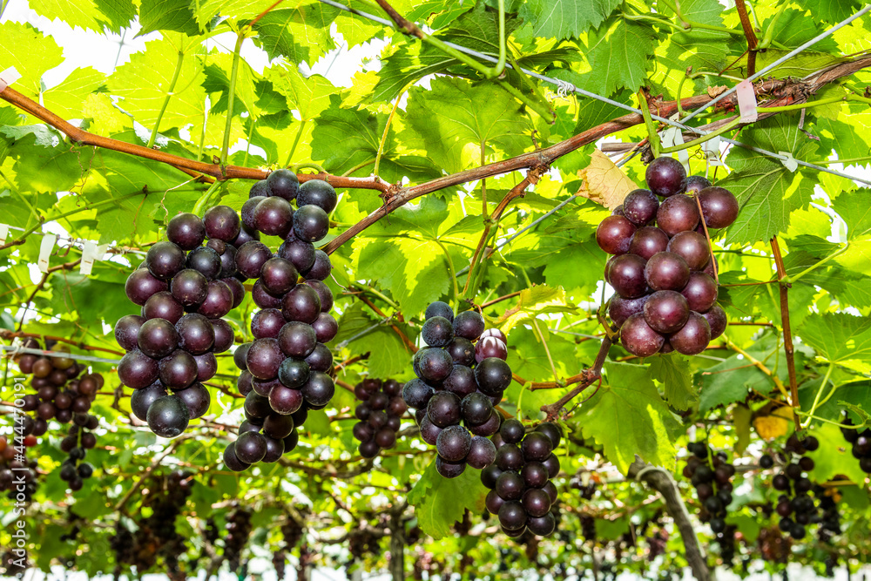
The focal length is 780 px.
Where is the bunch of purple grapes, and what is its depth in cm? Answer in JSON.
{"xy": [284, 316], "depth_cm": 51.9}
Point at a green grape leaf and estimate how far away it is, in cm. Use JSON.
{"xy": [445, 499], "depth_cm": 75.5}
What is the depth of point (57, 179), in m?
0.822
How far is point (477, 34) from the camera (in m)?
0.600
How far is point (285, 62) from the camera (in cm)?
74.4
